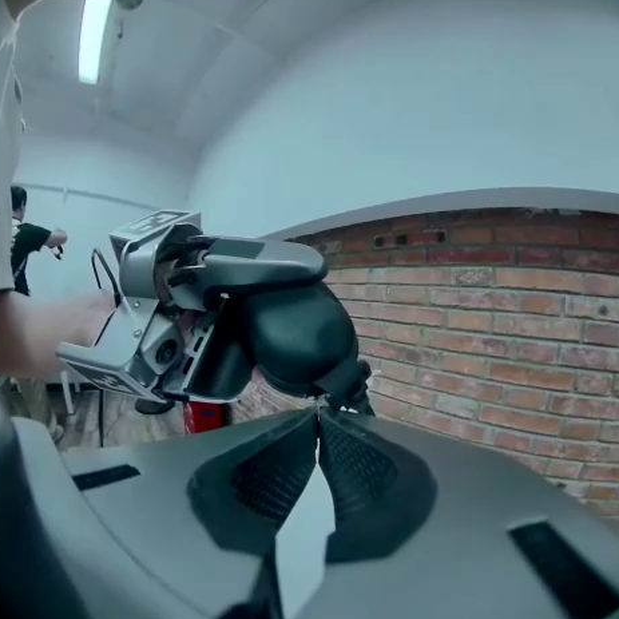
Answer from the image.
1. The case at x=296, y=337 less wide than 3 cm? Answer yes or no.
No.
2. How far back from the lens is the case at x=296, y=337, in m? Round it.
0.11 m.
